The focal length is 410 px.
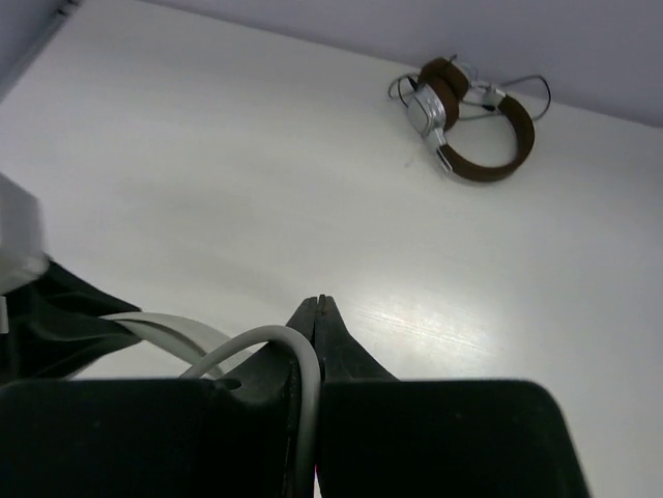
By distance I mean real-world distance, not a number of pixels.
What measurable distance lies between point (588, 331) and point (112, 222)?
2.088ft

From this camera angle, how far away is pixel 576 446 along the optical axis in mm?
452

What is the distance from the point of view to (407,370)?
48.4 centimetres

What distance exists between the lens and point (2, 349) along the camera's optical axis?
191 millimetres

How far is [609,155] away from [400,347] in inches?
16.98

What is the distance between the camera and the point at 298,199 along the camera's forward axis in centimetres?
57.1

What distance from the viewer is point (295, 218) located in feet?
1.837

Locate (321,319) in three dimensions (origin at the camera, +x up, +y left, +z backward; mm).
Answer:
(-19, 3, -119)

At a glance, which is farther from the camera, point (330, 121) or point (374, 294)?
point (330, 121)

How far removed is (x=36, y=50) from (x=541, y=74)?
82.7 centimetres

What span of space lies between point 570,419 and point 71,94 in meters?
0.833

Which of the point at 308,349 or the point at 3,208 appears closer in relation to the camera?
the point at 308,349

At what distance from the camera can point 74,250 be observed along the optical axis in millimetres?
541

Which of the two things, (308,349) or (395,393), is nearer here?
(395,393)

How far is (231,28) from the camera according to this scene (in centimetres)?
69.8

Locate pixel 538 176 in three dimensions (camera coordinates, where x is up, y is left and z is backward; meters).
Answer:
(0.108, -0.295, -0.586)

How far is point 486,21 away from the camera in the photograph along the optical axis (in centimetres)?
57.2

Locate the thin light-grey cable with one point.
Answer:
[271, 332]
